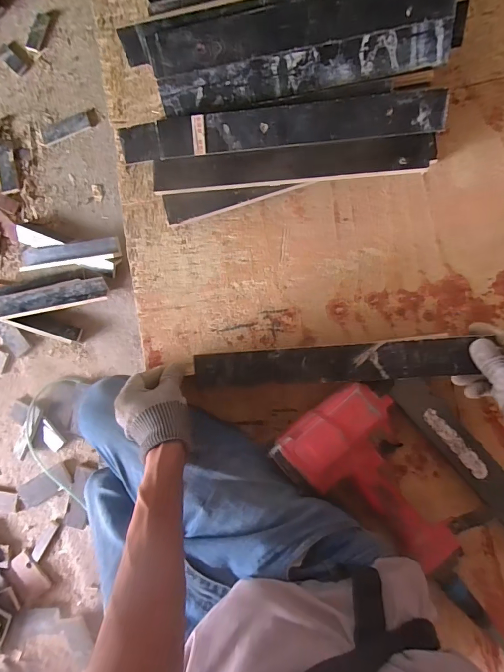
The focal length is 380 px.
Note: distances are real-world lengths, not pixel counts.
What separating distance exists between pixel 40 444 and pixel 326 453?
1.21 metres

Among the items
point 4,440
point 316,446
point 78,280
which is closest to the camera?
point 316,446

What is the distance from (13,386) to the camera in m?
1.37

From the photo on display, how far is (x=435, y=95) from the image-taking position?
0.46 m

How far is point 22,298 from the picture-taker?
1297mm

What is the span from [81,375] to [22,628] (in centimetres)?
96.9

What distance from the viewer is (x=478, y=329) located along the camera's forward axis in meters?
0.47

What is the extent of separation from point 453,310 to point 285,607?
1.365 ft

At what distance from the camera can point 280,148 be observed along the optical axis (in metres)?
0.50

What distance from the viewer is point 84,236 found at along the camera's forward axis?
132.4 centimetres

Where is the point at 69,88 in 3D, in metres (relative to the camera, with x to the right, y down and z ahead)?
(-0.657, -0.892, 1.352)

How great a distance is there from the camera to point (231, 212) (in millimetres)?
565

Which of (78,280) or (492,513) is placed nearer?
(492,513)

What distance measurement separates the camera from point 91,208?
1.33 m

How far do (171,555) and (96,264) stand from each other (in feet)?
3.64

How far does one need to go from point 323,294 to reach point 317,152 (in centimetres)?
19.2

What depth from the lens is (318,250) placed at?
0.54 meters

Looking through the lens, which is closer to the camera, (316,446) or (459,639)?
(316,446)

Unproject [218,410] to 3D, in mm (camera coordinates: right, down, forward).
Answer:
(-49, 110, 556)

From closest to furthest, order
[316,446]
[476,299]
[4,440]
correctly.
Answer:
[316,446] → [476,299] → [4,440]

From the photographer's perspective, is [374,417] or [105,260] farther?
[105,260]

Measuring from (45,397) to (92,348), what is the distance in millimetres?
242

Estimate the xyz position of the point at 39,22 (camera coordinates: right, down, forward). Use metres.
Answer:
(-0.791, -1.167, 1.396)
